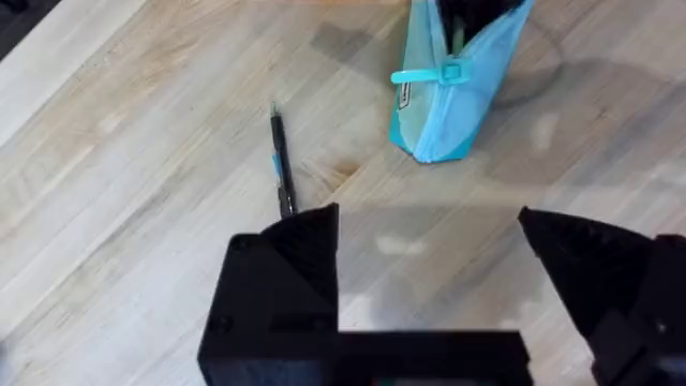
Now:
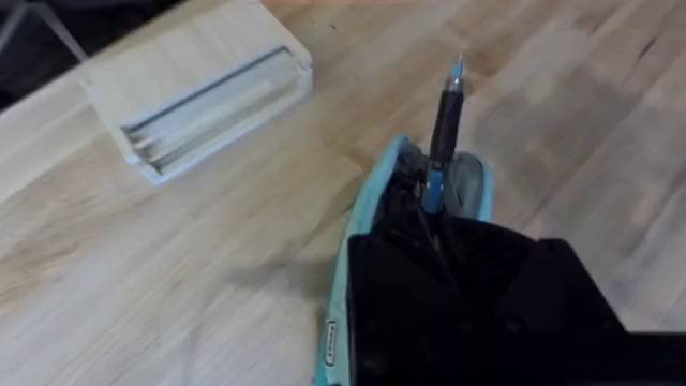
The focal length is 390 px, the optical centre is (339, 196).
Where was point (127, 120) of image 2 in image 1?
out of view
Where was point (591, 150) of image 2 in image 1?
out of view
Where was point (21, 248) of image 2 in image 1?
[157, 43]
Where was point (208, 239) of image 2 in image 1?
[296, 28]
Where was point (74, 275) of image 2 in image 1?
[196, 61]
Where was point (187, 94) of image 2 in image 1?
out of view
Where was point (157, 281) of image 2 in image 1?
[258, 63]
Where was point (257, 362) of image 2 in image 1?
[341, 122]
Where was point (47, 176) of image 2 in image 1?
out of view
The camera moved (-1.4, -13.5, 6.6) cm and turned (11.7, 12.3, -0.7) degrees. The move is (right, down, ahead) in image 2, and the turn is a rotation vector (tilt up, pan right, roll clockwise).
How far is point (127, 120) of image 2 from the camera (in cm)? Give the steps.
Same point in image 1: out of view, so can't triangulate
Estimated depth ≈ 32.8 cm
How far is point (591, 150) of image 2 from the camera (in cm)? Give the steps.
Same point in image 1: out of view, so can't triangulate
Estimated depth ≈ 41.5 cm
